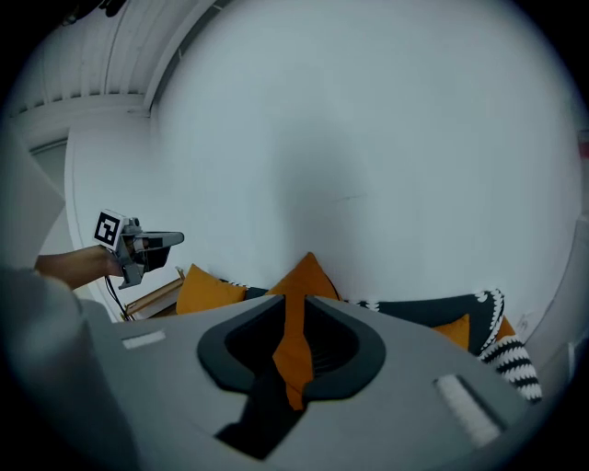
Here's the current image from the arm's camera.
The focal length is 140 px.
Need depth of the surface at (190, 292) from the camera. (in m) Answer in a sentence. Looking through the camera, the surface at (190, 292) is about 0.768 meters away.
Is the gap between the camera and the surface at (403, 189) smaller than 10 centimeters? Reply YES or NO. NO
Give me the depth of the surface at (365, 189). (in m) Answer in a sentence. Along the camera's viewing axis, the surface at (365, 189) is 0.358 meters out.
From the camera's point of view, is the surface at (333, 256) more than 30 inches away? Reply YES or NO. NO
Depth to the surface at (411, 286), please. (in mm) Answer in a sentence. In this image, the depth of the surface at (411, 286) is roughly 363 millimeters.
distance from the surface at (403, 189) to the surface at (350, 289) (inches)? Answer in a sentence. The 3D distance between the surface at (403, 189) and the surface at (350, 289) comes to 15.0 inches.
